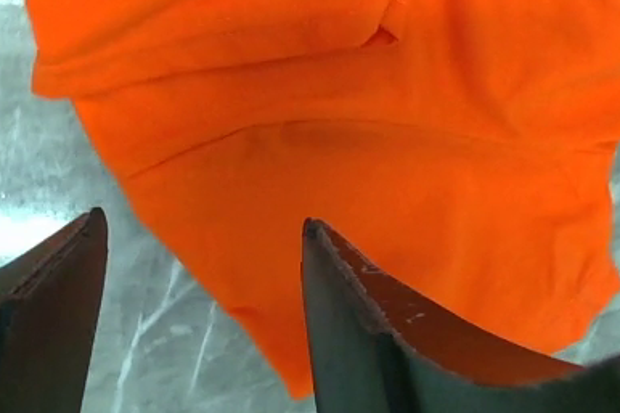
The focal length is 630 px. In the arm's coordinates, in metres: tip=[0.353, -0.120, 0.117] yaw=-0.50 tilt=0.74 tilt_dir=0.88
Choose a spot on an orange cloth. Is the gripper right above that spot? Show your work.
Orange cloth: at (381, 0)
Where the gripper would land: (172, 165)
Gap right in the image: about 0.078 m
Gap up in the image: about 0.062 m
Image right, in the arm's axes = (cos(yaw), sin(yaw)) = (cos(-0.50), sin(-0.50)) = (0.878, -0.479)
Image up, in the arm's axes = (-sin(yaw), cos(yaw)) = (0.479, 0.878)
Move = gap right * image right + gap up * image up = 0.078 * (0.878, -0.479) + 0.062 * (0.479, 0.878) = (0.098, 0.017) m
Goal = tip + move = (0.353, -0.120) + (0.098, 0.017) = (0.451, -0.103) m
Length of the move = sqrt(0.098^2 + 0.017^2) = 0.099 m
Lined up (within 0.02 m)? 0.099 >= 0.02, so no
